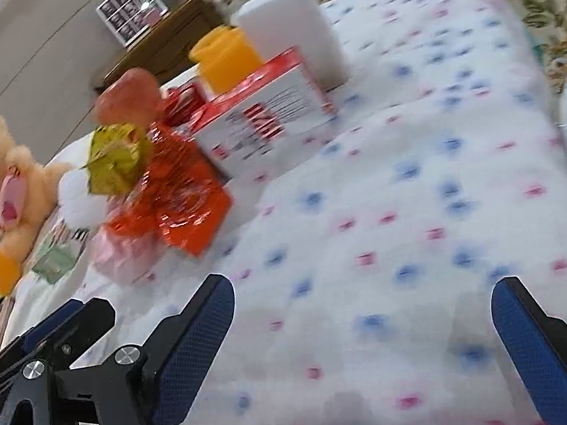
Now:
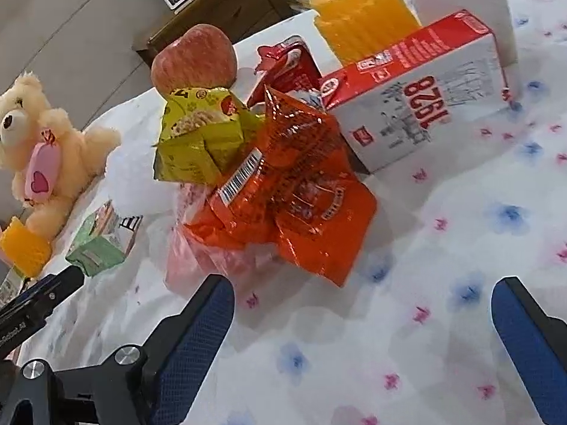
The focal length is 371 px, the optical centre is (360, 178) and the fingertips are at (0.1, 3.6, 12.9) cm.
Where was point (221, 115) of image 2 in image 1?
[127, 143]
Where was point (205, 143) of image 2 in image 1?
[114, 164]
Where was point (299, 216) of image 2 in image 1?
[174, 211]
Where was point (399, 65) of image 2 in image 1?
[238, 97]
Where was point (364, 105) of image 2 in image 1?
[216, 129]
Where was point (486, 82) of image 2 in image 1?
[307, 101]
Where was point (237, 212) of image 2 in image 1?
[134, 210]
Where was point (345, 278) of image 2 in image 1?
[205, 254]
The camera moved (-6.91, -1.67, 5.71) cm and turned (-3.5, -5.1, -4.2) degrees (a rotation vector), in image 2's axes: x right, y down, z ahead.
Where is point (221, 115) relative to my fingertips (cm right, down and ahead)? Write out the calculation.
Same point in image 1: (127, 143)
Lens distortion: too large to triangulate
Estimated depth ≈ 16.4 cm
Right of the camera ≈ -6.5 cm
Down from the camera ≈ -3.0 cm
From the fingertips = (right, down, depth) - fingertips = (-6.5, -3.0, 16.4) - (0.1, 3.6, 12.9) = (-6.6, -6.6, 3.5) cm
Between the fingers? no
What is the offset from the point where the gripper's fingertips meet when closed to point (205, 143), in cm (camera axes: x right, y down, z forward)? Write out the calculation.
Same point in image 1: (114, 164)
Lens distortion: too large to triangulate
Estimated depth ≈ 15.7 cm
Right of the camera ≈ -7.0 cm
Down from the camera ≈ -1.6 cm
From the fingertips = (right, down, depth) - fingertips = (-7.0, -1.6, 15.7) - (0.1, 3.6, 12.9) = (-7.1, -5.2, 2.8) cm
Between the fingers? no
